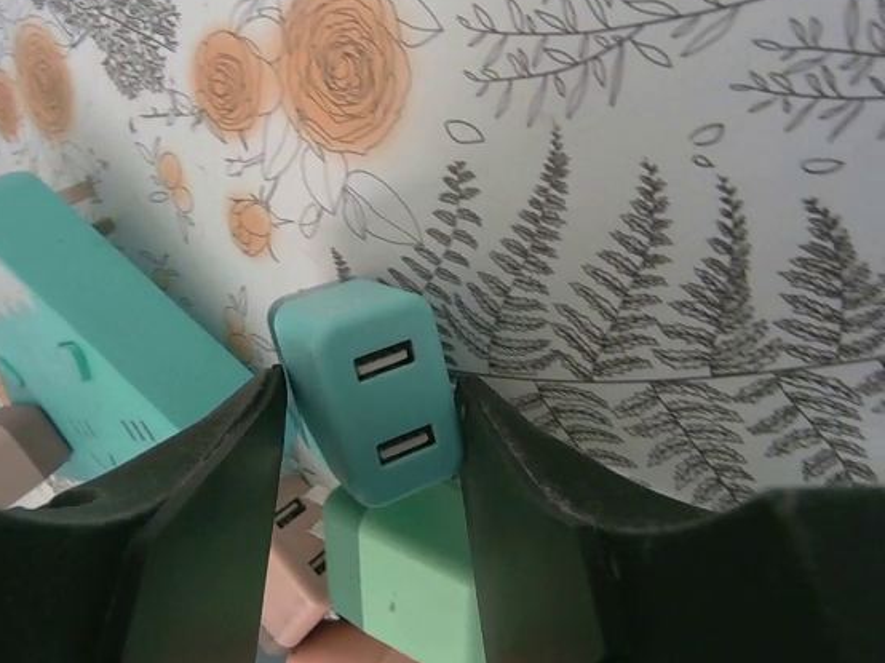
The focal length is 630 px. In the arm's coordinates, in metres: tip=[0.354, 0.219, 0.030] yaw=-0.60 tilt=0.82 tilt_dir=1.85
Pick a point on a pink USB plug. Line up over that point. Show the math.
Pink USB plug: pixel (297, 604)
Going straight down, the gripper lands at: (369, 386)
Gap right in the image: about -0.020 m
Gap up in the image: about -0.077 m
Image right, in the arm's axes = (cos(yaw), sin(yaw)) = (cos(-0.60), sin(-0.60)) = (0.825, -0.565)
Image up, in the arm's axes = (-sin(yaw), cos(yaw)) = (0.565, 0.825)
Move = gap right * image right + gap up * image up = -0.020 * (0.825, -0.565) + (-0.077) * (0.565, 0.825) = (-0.060, -0.052) m
Goal = tip + move = (0.354, 0.219) + (-0.060, -0.052) = (0.294, 0.167) m
Length of the move = sqrt((-0.060)^2 + (-0.052)^2) = 0.079 m
Lined up already (within 0.02 m)? 0.079 >= 0.02, so no
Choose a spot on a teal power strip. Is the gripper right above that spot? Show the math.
Teal power strip: pixel (88, 344)
Going straight down, the gripper lands at: (369, 386)
Gap right in the image: about -0.085 m
Gap up in the image: about -0.005 m (measured parallel to the ground, though from here the point appears above the landing spot)
Image right, in the arm's axes = (cos(yaw), sin(yaw)) = (cos(-0.60), sin(-0.60)) = (0.825, -0.565)
Image up, in the arm's axes = (-sin(yaw), cos(yaw)) = (0.565, 0.825)
Move = gap right * image right + gap up * image up = -0.085 * (0.825, -0.565) + (-0.005) * (0.565, 0.825) = (-0.073, 0.044) m
Goal = tip + move = (0.354, 0.219) + (-0.073, 0.044) = (0.281, 0.263) m
Length of the move = sqrt((-0.073)^2 + 0.044^2) = 0.085 m
Lined up (within 0.02 m)? 0.085 >= 0.02, so no
